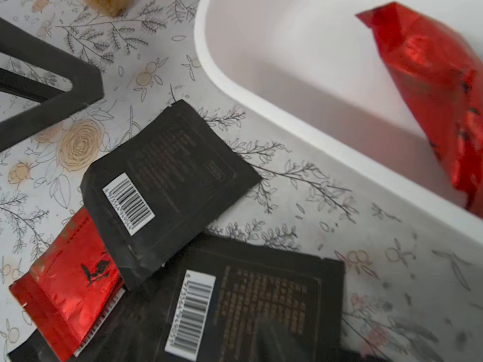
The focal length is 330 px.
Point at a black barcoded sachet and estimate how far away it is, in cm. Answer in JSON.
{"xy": [167, 182], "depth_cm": 19.0}
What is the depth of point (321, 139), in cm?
11.4
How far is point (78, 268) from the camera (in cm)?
17.8
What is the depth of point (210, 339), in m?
0.151
